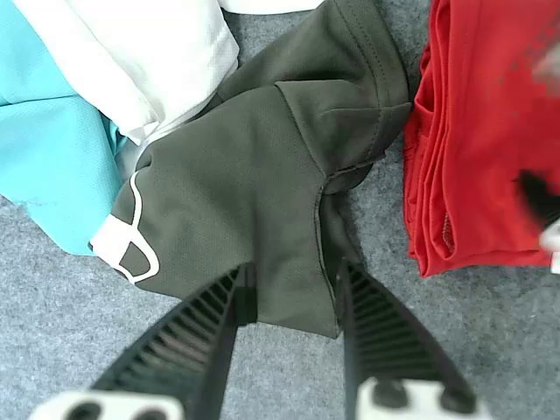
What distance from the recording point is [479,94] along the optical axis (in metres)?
0.187

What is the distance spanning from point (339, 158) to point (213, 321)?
124 mm

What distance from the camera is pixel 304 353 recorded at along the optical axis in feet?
0.862

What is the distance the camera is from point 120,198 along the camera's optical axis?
0.623 ft

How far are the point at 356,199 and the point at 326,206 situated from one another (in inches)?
1.57

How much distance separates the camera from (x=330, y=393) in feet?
0.869

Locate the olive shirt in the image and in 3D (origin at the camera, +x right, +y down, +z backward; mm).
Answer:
(263, 175), at (-7, -17, -192)

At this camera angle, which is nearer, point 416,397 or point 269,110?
point 416,397

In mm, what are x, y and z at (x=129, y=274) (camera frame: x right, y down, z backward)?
(-70, 30, -187)

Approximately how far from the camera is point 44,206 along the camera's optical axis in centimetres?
23.3

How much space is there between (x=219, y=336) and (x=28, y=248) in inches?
8.97

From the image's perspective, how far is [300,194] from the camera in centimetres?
19.9

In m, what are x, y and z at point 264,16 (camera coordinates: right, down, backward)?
(-0.008, -0.114, -0.233)

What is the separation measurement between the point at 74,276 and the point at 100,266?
0.020 m

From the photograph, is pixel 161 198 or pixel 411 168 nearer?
pixel 161 198

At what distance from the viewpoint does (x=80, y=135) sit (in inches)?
8.42

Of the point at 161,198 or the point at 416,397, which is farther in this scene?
the point at 161,198

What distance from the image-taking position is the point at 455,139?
0.628ft
